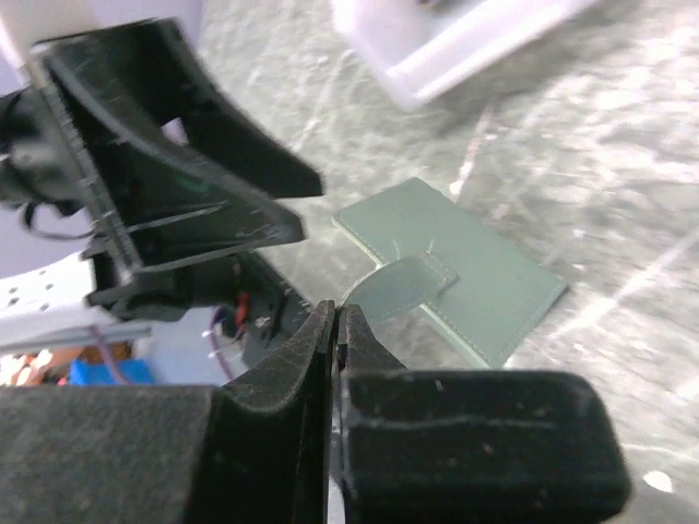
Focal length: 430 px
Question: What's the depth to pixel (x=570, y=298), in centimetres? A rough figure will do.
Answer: 23

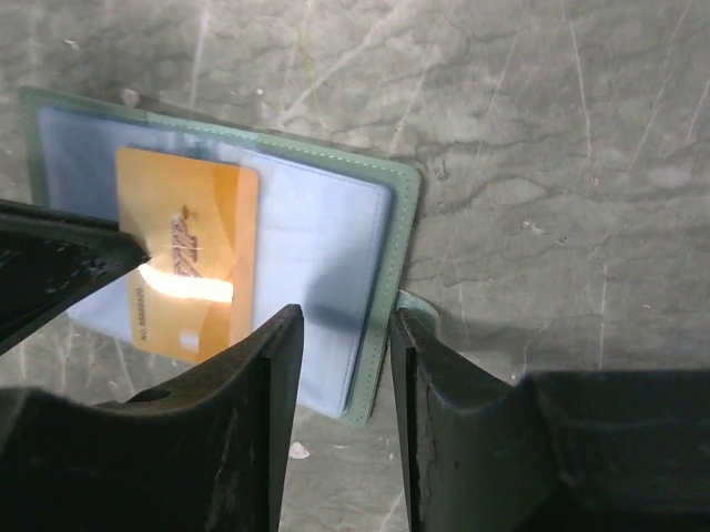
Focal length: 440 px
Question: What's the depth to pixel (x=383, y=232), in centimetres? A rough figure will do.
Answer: 15

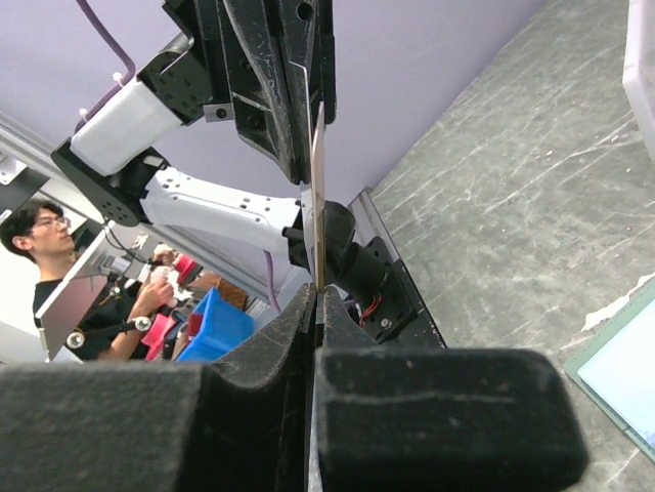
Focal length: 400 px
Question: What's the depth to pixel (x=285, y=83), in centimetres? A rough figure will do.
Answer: 18

